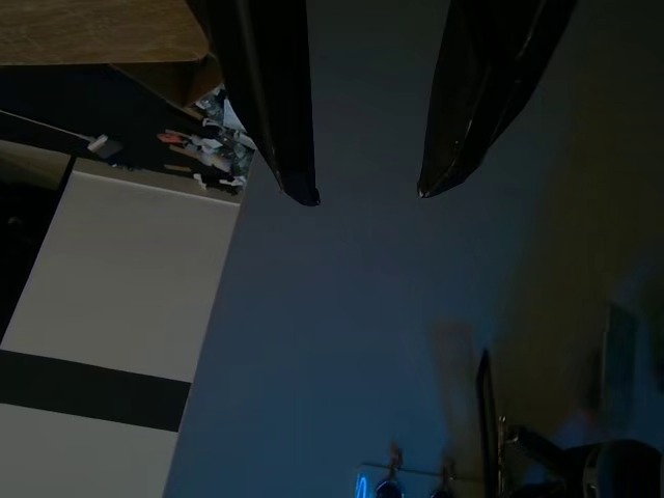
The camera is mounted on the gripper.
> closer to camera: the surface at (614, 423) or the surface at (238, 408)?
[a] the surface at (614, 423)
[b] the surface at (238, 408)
b
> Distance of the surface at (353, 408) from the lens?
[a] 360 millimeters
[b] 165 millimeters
a
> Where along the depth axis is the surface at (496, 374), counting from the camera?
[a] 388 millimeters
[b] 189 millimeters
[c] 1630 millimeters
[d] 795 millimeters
a
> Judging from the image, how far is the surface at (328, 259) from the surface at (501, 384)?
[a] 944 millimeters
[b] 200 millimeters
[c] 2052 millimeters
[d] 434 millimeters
b
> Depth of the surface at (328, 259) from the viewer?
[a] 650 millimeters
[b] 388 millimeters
b
